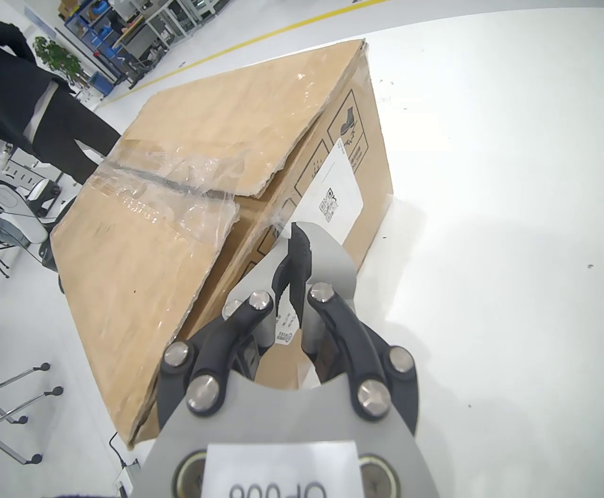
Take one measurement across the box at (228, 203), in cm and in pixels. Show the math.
True size ≈ 26.4 cm
Edge pixels: (77, 329), (371, 85)
Size in pixels = √((371 - 77)² + (329 - 85)²) = 382 px
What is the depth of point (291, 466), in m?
0.04
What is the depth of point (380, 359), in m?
0.07
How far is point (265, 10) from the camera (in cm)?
255.3
